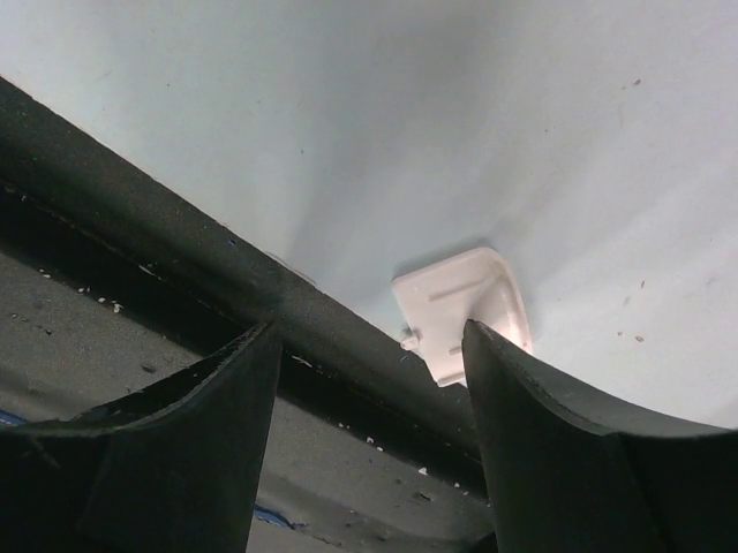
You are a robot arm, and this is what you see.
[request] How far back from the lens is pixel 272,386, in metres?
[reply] 0.14
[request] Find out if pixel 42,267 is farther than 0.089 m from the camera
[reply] yep
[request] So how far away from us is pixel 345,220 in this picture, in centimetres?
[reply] 13
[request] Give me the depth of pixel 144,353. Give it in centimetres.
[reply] 14
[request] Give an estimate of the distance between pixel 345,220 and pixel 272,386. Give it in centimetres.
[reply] 5
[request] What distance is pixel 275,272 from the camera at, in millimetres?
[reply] 152
